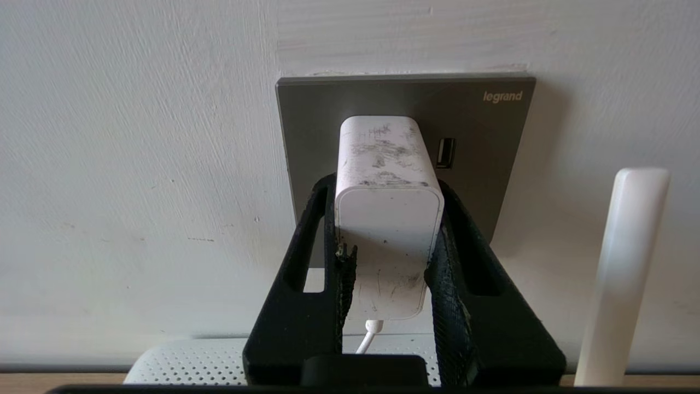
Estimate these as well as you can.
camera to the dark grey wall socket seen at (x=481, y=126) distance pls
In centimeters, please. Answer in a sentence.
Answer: Measured from the camera, the dark grey wall socket seen at (x=481, y=126) is 12.7 centimetres away.
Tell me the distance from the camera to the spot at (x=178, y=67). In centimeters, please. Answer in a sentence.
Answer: The distance between the lens and the spot at (x=178, y=67) is 12.9 centimetres.
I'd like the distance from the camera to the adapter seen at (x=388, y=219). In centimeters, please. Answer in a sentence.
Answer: As far as I can tell, the adapter seen at (x=388, y=219) is 9.8 centimetres from the camera.
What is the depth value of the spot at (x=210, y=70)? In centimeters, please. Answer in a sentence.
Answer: From the lens, the spot at (x=210, y=70) is about 12.9 centimetres away.
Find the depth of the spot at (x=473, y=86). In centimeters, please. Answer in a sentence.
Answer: The distance from the camera to the spot at (x=473, y=86) comes out to 11.9 centimetres.
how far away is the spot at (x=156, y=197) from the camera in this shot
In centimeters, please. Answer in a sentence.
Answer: From the viewpoint of this photo, the spot at (x=156, y=197) is 16.5 centimetres away.
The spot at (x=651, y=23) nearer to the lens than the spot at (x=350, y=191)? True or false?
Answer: False
